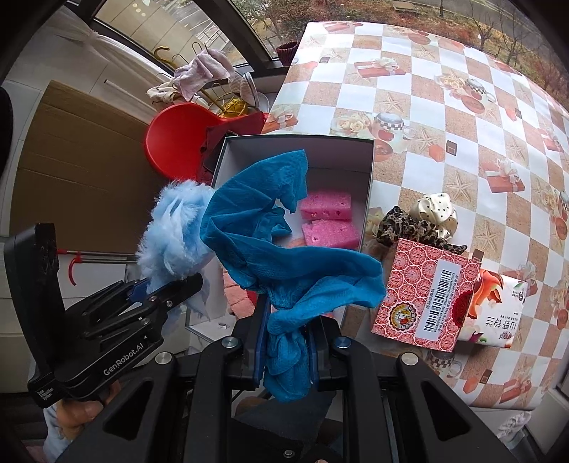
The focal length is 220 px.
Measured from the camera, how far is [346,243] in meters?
0.267

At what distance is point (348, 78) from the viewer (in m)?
0.318

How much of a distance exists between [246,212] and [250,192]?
1.0cm

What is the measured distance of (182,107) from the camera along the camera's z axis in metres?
0.588

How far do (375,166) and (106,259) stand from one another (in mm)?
919

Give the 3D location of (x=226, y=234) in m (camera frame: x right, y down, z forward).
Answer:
(-0.028, -0.004, 0.098)

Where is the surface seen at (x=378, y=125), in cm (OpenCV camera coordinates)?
(15.0, -19.2, 29.8)

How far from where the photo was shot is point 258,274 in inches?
4.09

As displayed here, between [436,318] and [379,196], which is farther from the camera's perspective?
[379,196]

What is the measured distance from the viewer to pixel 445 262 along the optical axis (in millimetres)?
133

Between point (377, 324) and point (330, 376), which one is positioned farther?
point (377, 324)

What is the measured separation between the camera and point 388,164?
29.1 centimetres

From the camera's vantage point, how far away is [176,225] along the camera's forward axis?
112 mm

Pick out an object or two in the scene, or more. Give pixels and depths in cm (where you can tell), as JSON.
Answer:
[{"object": "checked tablecloth", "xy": [462, 118]}, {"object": "blue cloth", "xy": [285, 256], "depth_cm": 9.9}, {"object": "red patterned carton", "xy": [423, 292], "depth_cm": 13.8}, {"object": "floral tissue pack", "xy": [494, 313]}, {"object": "box", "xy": [364, 198]}]

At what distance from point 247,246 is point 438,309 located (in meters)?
0.145

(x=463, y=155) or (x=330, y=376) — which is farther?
(x=463, y=155)

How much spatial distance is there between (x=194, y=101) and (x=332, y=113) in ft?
3.227

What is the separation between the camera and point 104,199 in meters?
0.594
